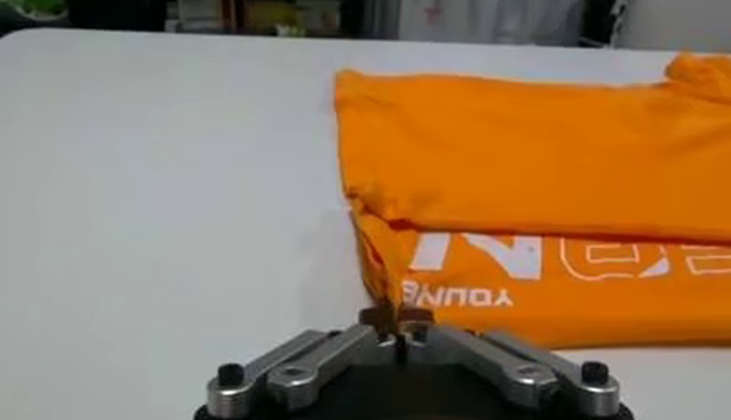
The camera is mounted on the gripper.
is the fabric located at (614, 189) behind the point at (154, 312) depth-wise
yep
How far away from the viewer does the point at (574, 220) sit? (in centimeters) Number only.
29.9
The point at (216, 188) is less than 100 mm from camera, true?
nope
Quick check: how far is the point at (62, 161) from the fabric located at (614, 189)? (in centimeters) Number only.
33.3
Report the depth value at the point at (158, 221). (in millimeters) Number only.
282
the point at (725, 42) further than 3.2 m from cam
nope
